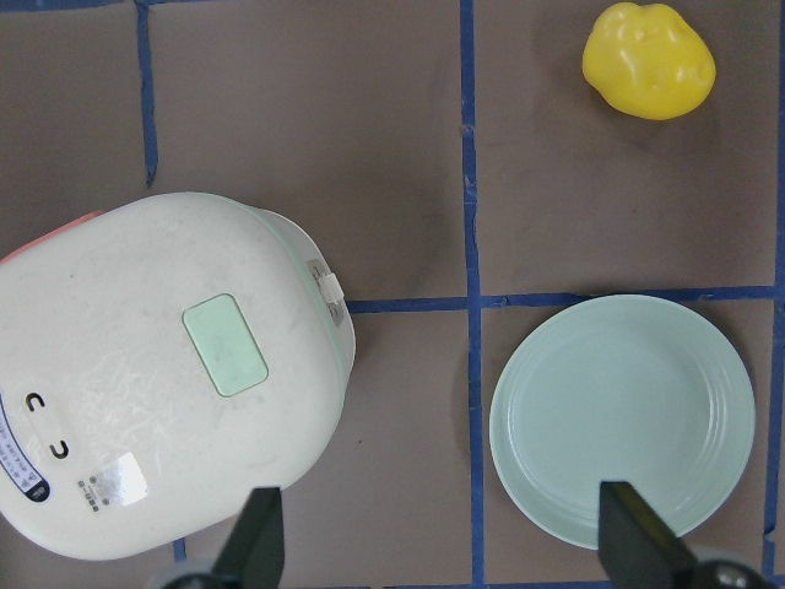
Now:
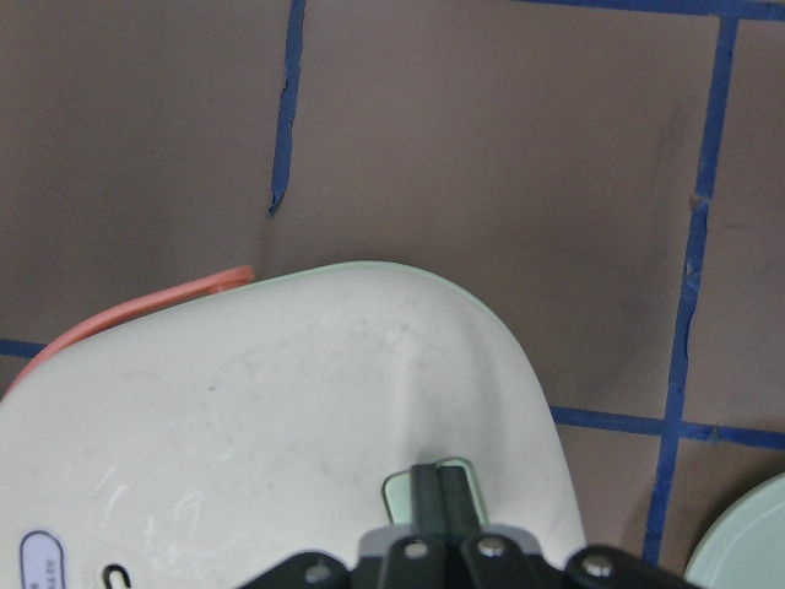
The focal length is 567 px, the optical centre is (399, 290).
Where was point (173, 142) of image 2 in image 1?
[64, 142]
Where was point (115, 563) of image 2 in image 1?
[32, 392]
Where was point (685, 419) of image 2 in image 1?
[482, 293]
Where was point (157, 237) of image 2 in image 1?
[64, 217]
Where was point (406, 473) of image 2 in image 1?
[194, 307]
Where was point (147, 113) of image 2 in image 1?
[40, 122]
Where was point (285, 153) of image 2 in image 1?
[151, 138]
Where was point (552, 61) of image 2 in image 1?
[341, 39]
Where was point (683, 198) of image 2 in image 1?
[454, 129]
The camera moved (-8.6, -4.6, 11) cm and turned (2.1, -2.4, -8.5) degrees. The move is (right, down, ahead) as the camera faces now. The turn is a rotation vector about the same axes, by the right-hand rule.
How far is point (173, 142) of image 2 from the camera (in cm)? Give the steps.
Same point in image 1: (64, 142)
Lens distortion: small
With the camera's turn undone = (64, 142) rotated by (-2.1, 2.4, 8.5) degrees = (121, 123)
Shift in x = 121 - 173 = -52 px
Pixels from centre = 121 - 399 = -278 px
Depth = (focal length · move right - pixels from centre · move ahead) / shift = (567 · (-8.6) - (-278) · 11) / (-52) = (-4876.2 - (-3058)) / (-52) = -1818.2 / (-52) = 35.0 cm
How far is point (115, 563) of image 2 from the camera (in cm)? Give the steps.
Same point in image 1: (32, 392)
Lens distortion: small
With the camera's turn undone = (32, 392) rotated by (-2.1, 2.4, 8.5) degrees = (51, 358)
Shift in y = 358 - 563 = -205 px
Pixels from centre = 358 - 290 = 68 px
Depth = (focal length · move down - pixels from centre · move ahead) / shift = (567 · (-4.6) - 68 · 11) / (-205) = (-2608.2 - 748) / (-205) = -3356.2 / (-205) = 16.4 cm
